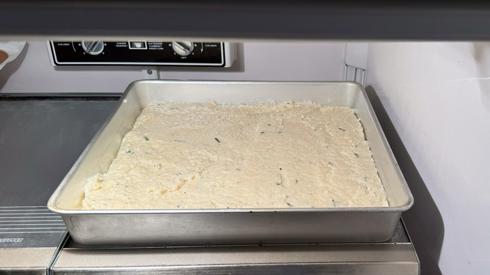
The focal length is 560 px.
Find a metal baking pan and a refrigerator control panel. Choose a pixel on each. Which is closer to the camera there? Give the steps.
Metal baking pan: at (228, 218), depth ≈ 54.9 cm
Refrigerator control panel: at (141, 53), depth ≈ 81.3 cm
Depths: 54.9 < 81.3
Answer: metal baking pan
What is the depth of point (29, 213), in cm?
61.3
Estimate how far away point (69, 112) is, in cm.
79.8
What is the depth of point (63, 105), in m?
0.814
